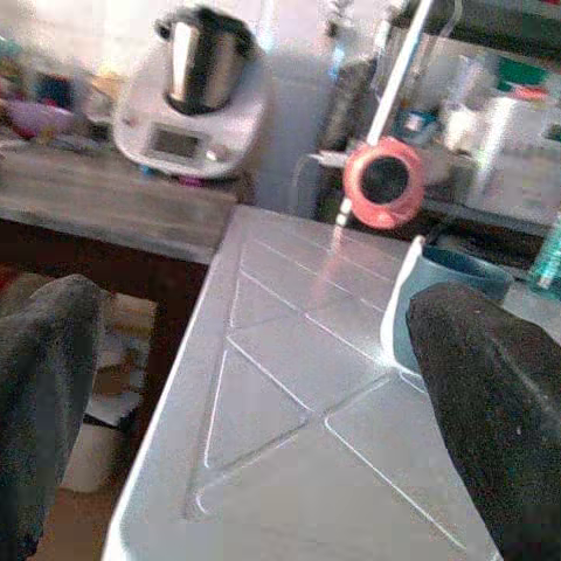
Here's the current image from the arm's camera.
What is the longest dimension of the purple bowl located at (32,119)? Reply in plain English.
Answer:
About 12.3 centimetres, I think.
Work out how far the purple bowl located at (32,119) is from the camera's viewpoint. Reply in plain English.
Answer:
Around 99.7 centimetres.
